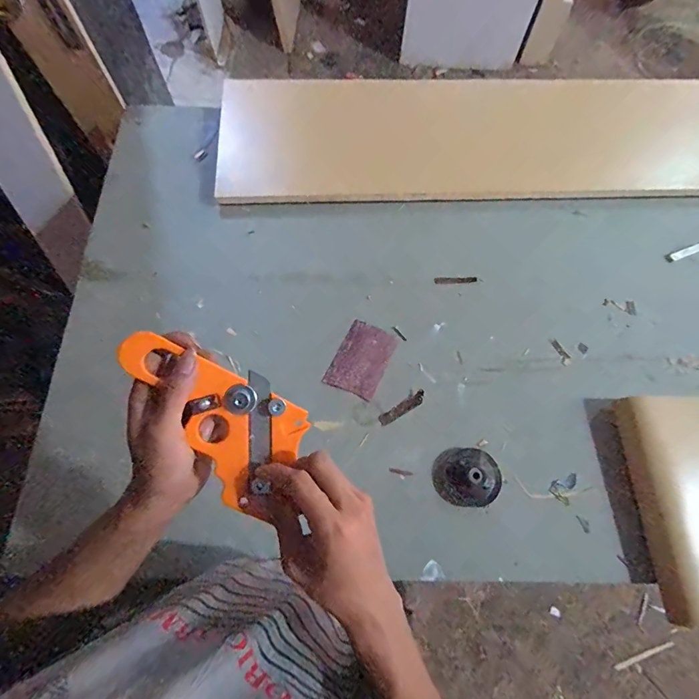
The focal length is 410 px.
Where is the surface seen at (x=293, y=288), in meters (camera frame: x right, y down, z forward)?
(-0.100, -0.110, 0.726)

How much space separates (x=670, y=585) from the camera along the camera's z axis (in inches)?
20.86

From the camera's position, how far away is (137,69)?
3.818 ft

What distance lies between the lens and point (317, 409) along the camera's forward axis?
0.652m

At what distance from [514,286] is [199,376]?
0.599 metres

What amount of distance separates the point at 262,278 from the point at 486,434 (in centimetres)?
46.6

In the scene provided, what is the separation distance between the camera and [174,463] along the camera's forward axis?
0.295 m

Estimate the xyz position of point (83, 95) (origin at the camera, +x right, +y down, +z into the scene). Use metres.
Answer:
(-0.678, -0.649, 1.035)

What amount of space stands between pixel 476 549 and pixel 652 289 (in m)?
0.566

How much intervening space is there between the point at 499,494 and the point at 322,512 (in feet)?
1.400

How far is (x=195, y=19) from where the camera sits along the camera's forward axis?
2.214 meters

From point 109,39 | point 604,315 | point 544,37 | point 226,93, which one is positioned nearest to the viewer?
point 604,315

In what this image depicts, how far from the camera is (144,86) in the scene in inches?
47.60

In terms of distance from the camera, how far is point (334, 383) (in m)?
0.669

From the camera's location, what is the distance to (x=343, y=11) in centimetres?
230.0

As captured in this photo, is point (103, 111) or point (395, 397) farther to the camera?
point (103, 111)

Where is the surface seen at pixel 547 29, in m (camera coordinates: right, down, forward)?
(1.014, -1.636, 2.076)

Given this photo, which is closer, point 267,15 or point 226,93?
point 226,93

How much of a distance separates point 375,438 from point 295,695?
37.8cm

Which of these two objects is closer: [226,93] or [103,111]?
[226,93]

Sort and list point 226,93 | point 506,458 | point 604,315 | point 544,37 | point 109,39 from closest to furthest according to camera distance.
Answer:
point 506,458 → point 604,315 → point 226,93 → point 109,39 → point 544,37

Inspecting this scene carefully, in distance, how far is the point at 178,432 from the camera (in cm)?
29.9

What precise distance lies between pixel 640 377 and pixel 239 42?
2.509m
